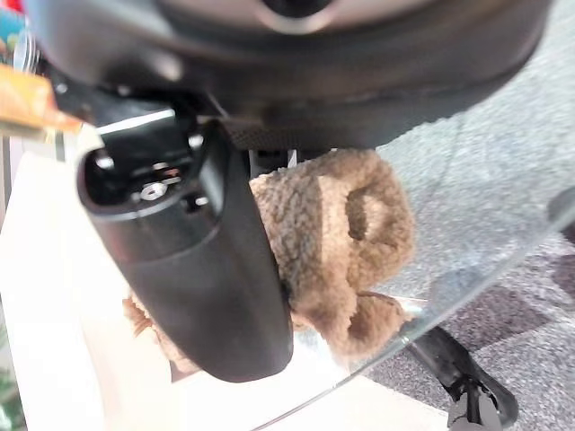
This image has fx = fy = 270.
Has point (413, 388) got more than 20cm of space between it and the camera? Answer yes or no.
yes

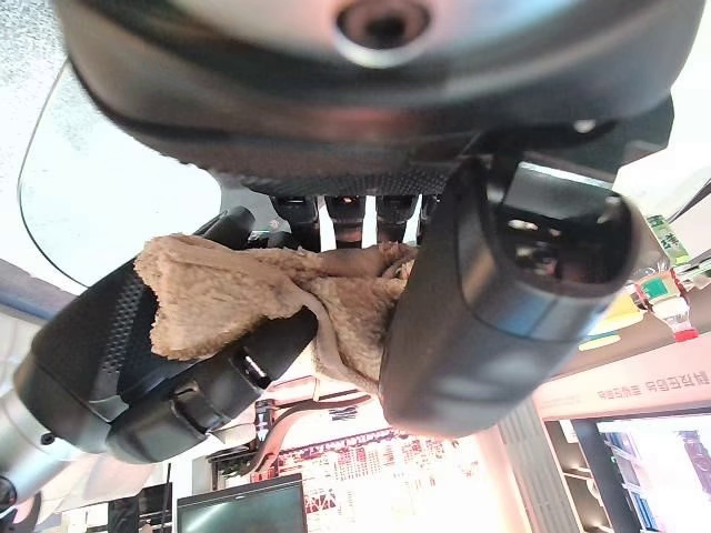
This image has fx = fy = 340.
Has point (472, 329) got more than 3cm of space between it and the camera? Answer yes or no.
yes

